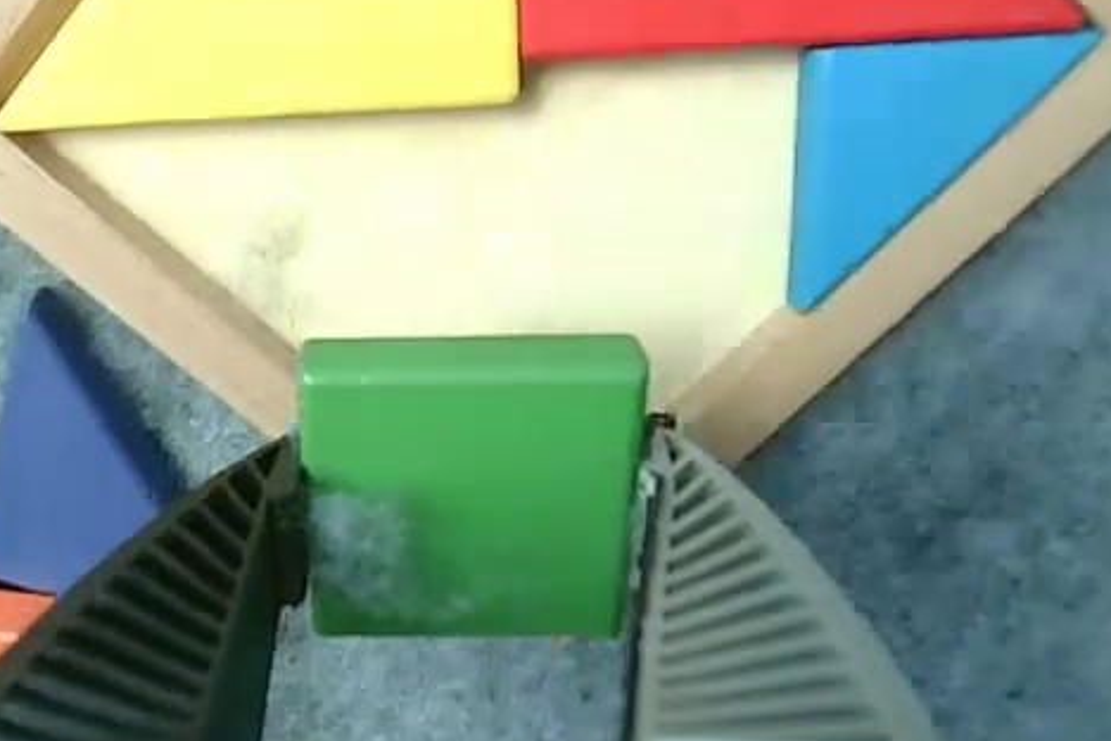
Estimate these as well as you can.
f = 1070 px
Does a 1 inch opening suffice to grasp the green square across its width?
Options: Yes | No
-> No
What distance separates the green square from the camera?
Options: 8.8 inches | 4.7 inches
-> 4.7 inches
